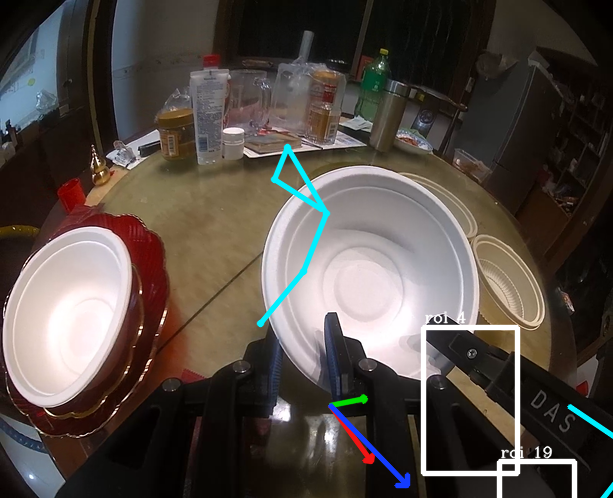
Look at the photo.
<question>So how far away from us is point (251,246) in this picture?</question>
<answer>~10.7 in</answer>
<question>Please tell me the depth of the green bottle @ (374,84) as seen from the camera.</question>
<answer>~25.2 in</answer>
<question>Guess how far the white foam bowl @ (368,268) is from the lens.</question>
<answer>~6.1 in</answer>
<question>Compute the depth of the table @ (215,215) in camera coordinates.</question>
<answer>~11.7 in</answer>
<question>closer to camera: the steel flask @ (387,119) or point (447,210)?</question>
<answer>point (447,210)</answer>
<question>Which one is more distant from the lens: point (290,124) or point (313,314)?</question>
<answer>point (290,124)</answer>
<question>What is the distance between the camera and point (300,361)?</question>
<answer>~3.7 in</answer>
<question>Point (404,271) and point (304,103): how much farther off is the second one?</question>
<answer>~10.2 in</answer>
